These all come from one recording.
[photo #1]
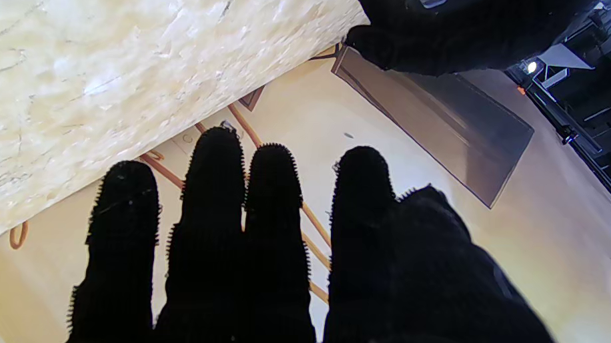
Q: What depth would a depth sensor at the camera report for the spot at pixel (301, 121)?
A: Approx. 62.5 centimeters.
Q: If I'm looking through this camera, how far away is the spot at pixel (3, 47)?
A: Approx. 17.1 centimeters.
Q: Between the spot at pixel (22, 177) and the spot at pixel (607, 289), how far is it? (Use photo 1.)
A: Approx. 97.5 centimeters.
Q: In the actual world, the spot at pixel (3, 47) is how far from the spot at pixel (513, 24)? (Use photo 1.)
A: Approx. 26.6 centimeters.
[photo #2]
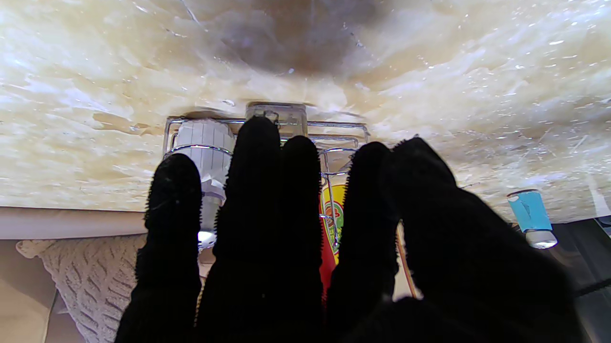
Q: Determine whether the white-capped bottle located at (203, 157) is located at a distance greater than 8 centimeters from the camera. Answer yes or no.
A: Yes.
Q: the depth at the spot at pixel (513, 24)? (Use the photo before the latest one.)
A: Approx. 20.3 centimeters.
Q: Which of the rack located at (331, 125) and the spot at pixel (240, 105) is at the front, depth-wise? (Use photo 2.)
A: The spot at pixel (240, 105).
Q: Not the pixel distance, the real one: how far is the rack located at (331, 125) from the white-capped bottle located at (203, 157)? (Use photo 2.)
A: Approx. 11.0 centimeters.
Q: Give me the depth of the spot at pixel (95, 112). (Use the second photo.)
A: Approx. 19.4 centimeters.
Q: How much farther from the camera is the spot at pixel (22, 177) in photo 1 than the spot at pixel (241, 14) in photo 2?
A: 15.3 centimeters.
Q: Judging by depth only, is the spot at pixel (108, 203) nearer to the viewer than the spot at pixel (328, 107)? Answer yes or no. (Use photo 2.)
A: No.
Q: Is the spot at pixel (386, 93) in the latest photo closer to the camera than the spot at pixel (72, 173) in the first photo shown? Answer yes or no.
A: Yes.
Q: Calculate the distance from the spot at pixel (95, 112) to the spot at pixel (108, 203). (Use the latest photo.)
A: Approx. 26.3 centimeters.
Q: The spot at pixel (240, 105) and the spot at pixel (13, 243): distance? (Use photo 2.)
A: Approx. 41.2 centimeters.
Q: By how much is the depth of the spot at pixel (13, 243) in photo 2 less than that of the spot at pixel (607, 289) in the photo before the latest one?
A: 39.6 centimeters.
